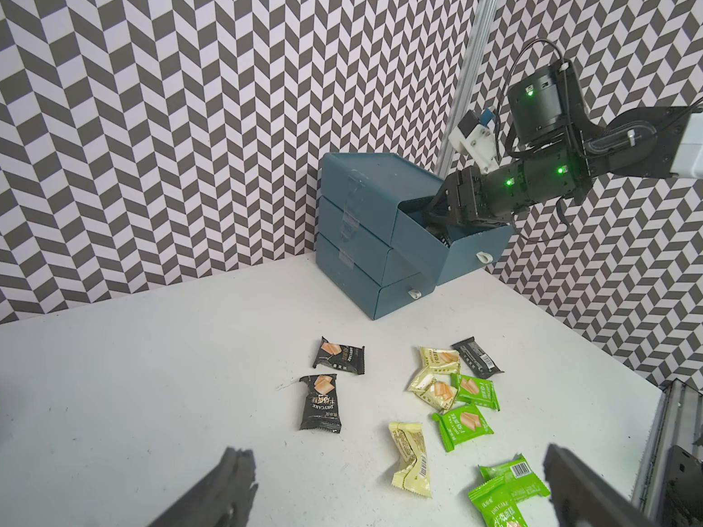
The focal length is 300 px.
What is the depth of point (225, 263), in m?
0.601
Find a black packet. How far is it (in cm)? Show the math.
Location: (320, 416)
Edges: (320, 374), (320, 428)
Apparent size = 428 - 374 = 54 px
True size ≈ 7.1 cm
Depth = focal length · true size / apparent size = 300 · 7.1 / 54 = 39.4 cm
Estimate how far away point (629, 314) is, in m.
0.676
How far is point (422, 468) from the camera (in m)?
0.375
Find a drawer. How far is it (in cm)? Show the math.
Location: (363, 248)
Edges: (318, 216), (400, 279)
Apparent size = √((400 - 318)² + (279 - 216)²) = 103 px
True size ≈ 20.0 cm
Depth = focal length · true size / apparent size = 300 · 20.0 / 103 = 58.3 cm
